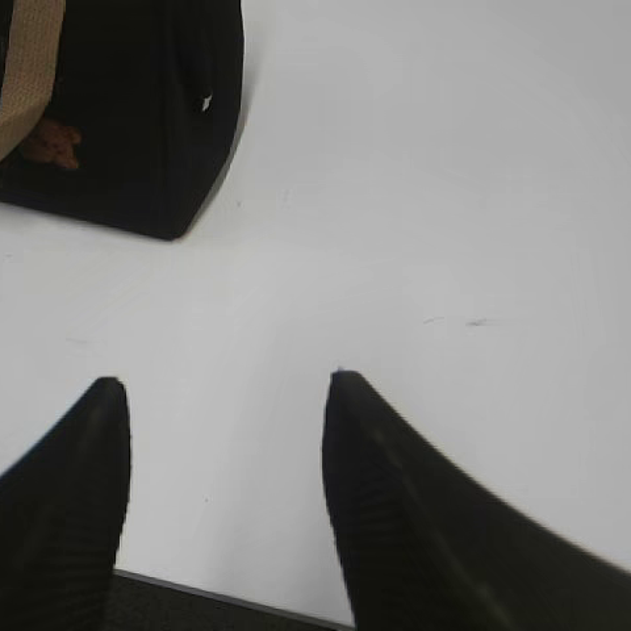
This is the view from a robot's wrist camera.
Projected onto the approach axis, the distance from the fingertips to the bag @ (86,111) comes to 0.274m.
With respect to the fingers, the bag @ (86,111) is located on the left.
